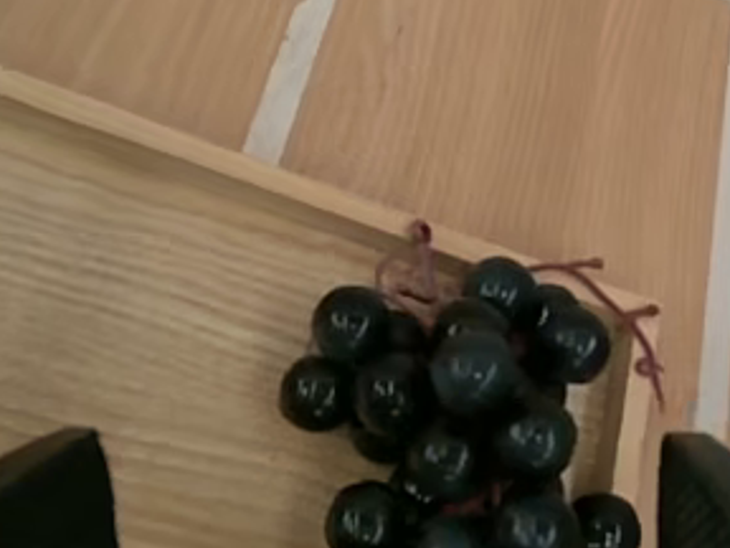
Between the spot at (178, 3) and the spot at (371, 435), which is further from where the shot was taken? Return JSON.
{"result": "spot at (178, 3)"}
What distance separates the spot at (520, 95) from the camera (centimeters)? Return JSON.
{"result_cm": 34.1}
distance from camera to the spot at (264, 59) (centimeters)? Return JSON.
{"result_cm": 32.2}
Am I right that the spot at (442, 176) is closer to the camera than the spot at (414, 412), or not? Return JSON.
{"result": false}
